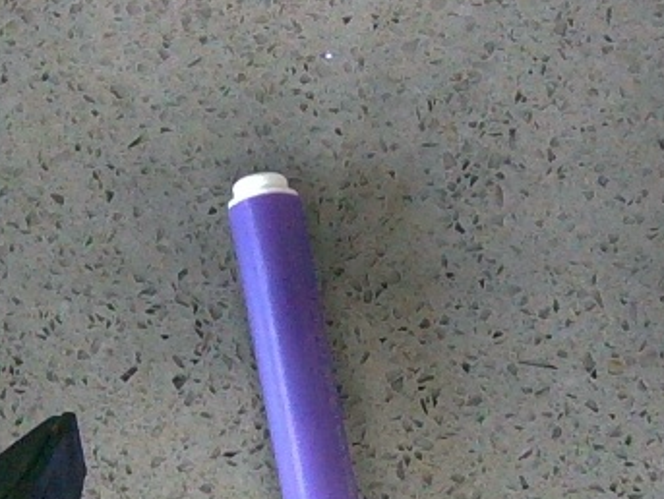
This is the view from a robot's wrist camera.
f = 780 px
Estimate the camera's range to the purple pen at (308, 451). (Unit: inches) 6.0 inches.
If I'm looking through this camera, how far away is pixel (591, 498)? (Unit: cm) 16.2 centimetres.
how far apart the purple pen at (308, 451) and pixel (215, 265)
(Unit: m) 0.046 metres.
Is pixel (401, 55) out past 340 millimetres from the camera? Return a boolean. False
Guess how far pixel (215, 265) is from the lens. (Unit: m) 0.170 metres.
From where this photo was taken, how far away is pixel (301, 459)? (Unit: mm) 152 millimetres.
